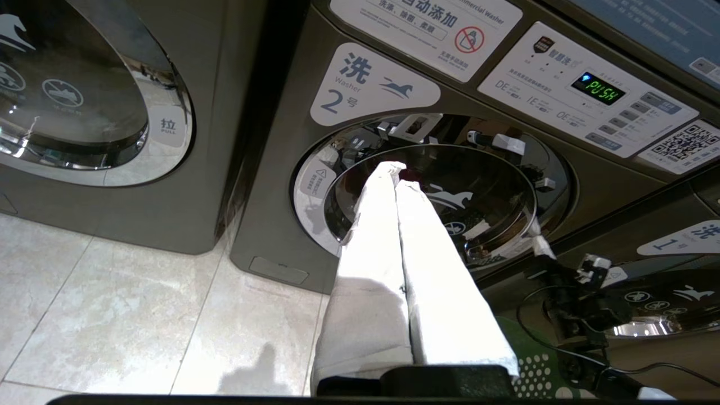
real distance pixel (292, 197) to pixel (322, 17): 0.403 m
sensor-to-pixel (253, 246) distance: 1.015 m
pixel (292, 197)/pixel (322, 17) farther from lens: pixel (292, 197)
true distance pixel (19, 47) to pixel (283, 363): 0.932 m
